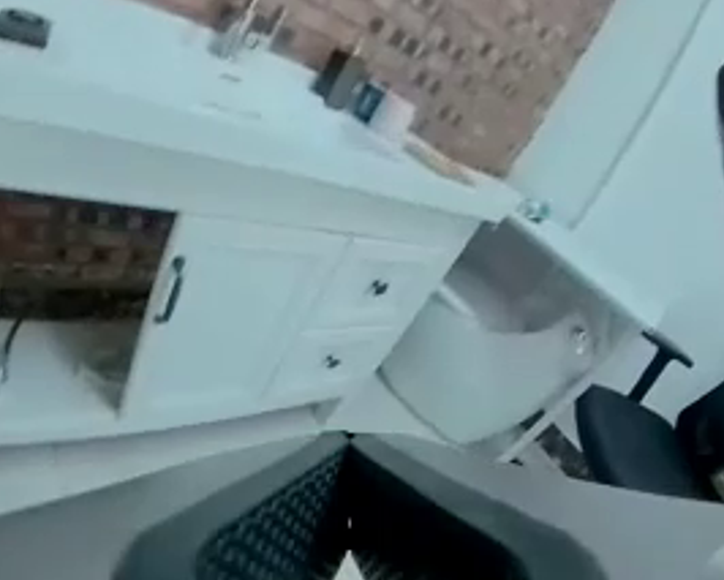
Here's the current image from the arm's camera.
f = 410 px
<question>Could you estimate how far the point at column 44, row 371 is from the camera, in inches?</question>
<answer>~25.2 inches</answer>
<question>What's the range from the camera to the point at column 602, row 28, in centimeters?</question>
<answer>~139.5 centimeters</answer>
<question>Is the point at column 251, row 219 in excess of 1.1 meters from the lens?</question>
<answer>no</answer>
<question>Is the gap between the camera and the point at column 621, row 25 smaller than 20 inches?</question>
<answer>no</answer>
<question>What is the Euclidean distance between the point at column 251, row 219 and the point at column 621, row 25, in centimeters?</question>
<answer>~177.3 centimeters</answer>
